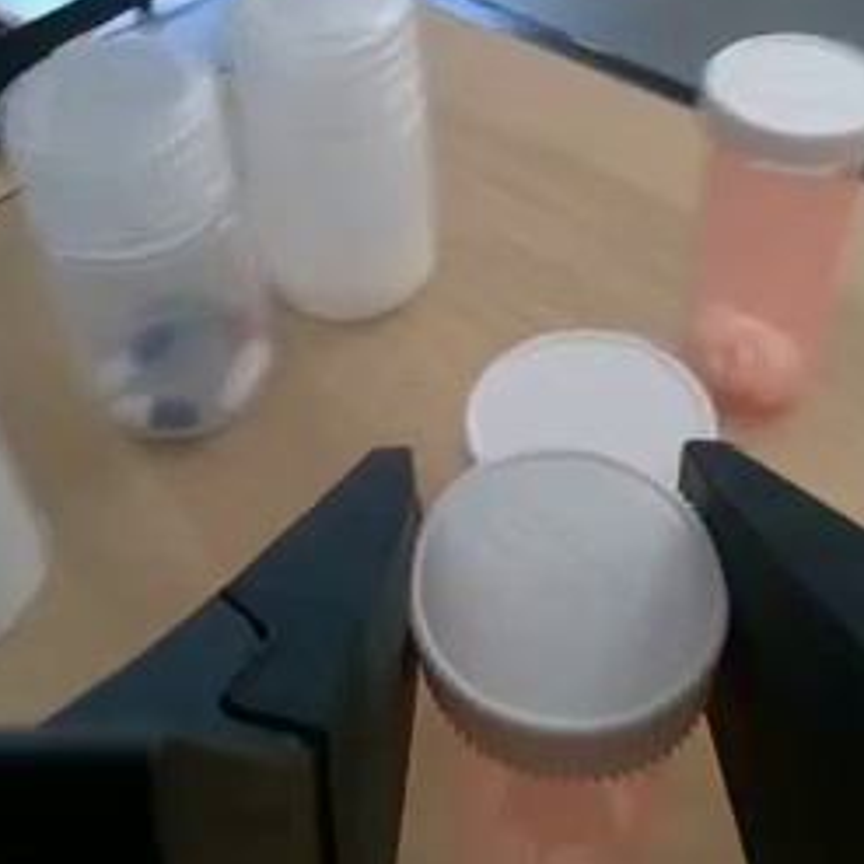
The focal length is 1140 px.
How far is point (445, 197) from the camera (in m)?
0.24
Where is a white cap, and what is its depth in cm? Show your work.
Location: (571, 599)
Opposite edges: (570, 452), (570, 774)
Size in pixels = 774 - 452 = 322 px
Real size: about 2.6 cm
Distance = focal length * real size / size in pixels = 1140 * 2.6 / 322 = 9.2 cm
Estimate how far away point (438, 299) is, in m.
0.22
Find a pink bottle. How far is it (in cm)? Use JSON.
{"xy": [795, 103], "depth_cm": 15.9}
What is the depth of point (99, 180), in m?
0.16
